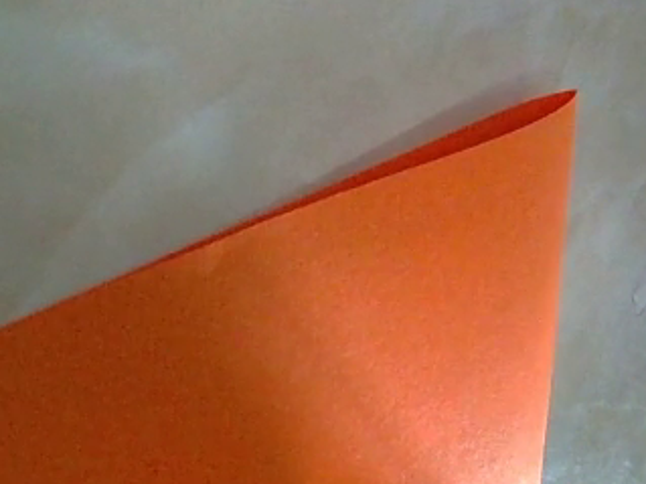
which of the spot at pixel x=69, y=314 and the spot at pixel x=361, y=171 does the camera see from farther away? spot at pixel x=361, y=171
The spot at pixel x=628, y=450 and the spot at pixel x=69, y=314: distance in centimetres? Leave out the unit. 15.2
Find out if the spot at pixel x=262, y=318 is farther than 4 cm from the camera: Yes.
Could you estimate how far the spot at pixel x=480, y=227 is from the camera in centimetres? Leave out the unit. 10.4
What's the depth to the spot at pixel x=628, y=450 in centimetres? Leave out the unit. 17.9
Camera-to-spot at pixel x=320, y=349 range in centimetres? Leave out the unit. 8.8
